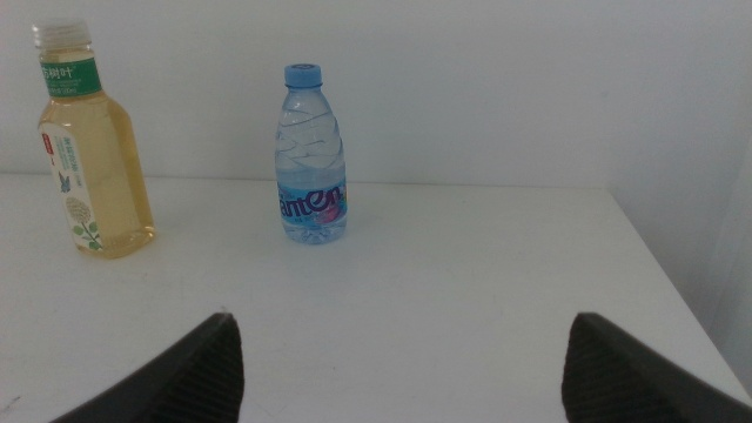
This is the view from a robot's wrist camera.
For the fingers to line up with the green-and-tan label @ 72,78, the hand should shift 249 mm to the left.
The z-distance from the camera to the green-and-tan label @ 72,78 is 426 mm.
The TCP must translate sideways to align with the bottle @ 85,121, by 246 mm to the left.
